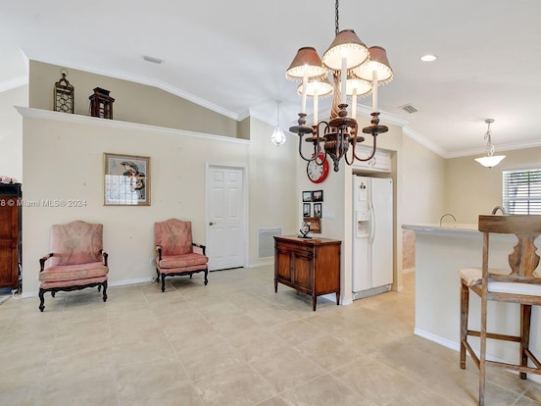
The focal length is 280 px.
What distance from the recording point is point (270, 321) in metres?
3.16

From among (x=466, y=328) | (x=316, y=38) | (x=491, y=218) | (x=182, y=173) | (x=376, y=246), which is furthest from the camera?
(x=182, y=173)

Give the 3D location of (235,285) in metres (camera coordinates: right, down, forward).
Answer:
(-0.56, 1.36, 4.55)

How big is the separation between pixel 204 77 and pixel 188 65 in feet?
1.27

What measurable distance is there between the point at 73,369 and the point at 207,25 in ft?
11.7

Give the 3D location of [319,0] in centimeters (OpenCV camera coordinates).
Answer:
(44, -180, 247)

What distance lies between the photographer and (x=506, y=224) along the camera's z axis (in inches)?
68.2

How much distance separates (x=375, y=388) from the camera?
1.97 metres

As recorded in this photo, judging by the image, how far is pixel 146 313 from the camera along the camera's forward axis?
342 cm

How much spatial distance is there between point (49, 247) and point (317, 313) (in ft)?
13.0

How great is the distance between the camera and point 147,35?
3.60 metres

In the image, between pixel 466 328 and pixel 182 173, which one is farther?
pixel 182 173

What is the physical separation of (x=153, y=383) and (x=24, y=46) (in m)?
4.89

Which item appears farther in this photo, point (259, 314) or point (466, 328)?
point (259, 314)

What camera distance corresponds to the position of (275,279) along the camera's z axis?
4171 mm

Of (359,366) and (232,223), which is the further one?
(232,223)

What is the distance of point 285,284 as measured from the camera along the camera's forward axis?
3.98 metres

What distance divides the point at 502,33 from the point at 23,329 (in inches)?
216

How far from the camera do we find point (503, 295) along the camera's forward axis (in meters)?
1.79

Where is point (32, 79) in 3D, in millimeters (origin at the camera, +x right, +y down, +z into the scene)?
(-3633, -1881, 4313)

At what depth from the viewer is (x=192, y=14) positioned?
302 cm

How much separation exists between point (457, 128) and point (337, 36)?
4288 millimetres

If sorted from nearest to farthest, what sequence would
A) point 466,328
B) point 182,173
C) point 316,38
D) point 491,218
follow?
point 491,218, point 466,328, point 316,38, point 182,173
